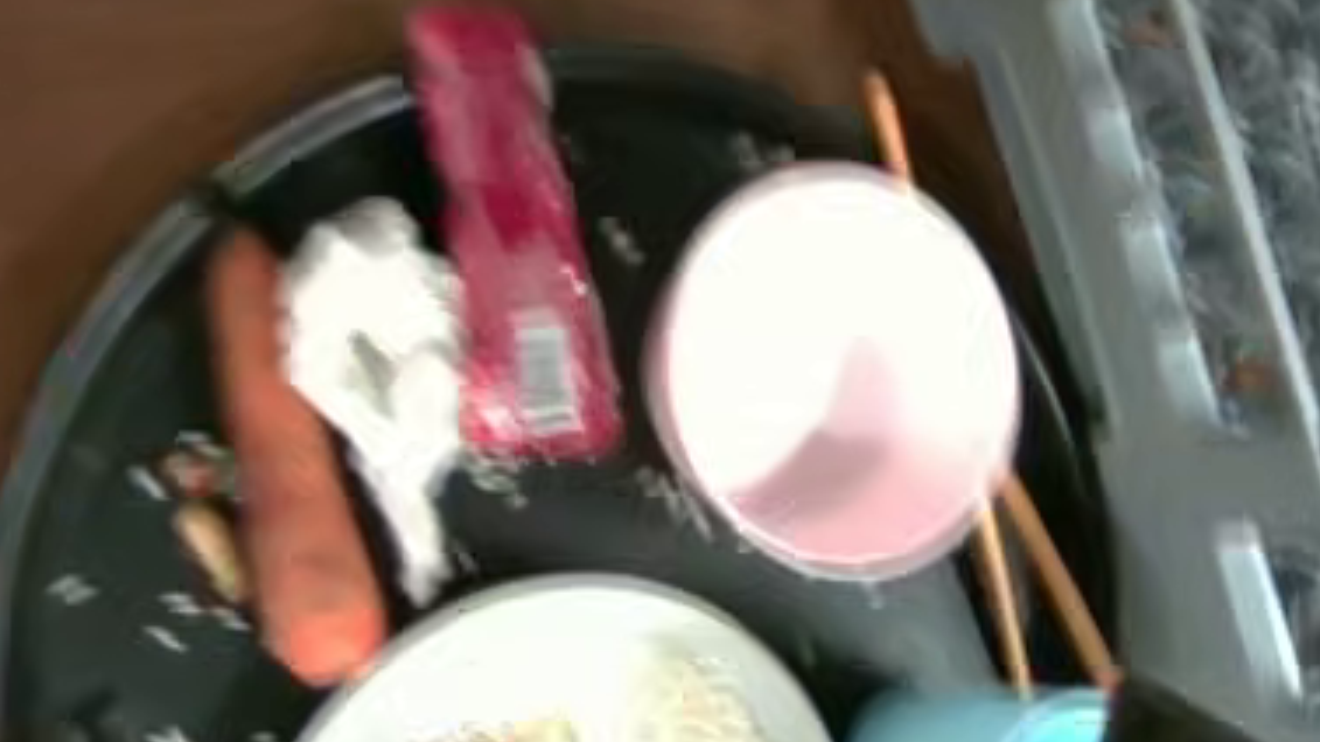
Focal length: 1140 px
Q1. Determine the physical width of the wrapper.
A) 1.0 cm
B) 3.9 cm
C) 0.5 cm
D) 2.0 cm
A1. B

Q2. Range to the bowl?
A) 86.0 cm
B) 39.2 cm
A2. B

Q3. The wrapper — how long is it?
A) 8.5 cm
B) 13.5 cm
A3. B

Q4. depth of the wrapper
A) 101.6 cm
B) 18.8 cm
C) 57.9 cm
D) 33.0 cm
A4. D

